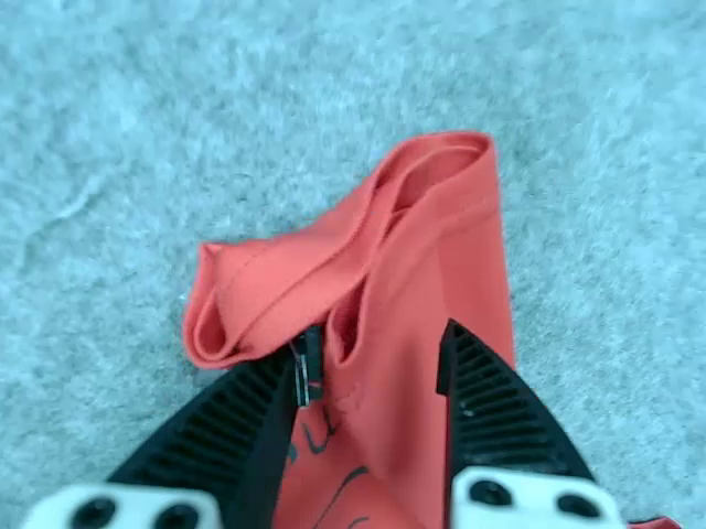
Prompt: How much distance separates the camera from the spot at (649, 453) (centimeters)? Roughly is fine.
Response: Somewhere near 23 centimeters.

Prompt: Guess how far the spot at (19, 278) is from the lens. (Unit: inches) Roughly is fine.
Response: Depth: 5 inches.

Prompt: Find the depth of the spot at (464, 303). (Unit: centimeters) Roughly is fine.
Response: 15 centimeters.

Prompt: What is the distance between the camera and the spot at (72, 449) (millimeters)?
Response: Roughly 144 millimeters from the viewpoint.

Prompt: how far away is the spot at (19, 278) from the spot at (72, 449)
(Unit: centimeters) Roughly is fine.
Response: 5 centimeters or so.

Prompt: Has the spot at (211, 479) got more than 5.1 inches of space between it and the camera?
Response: no

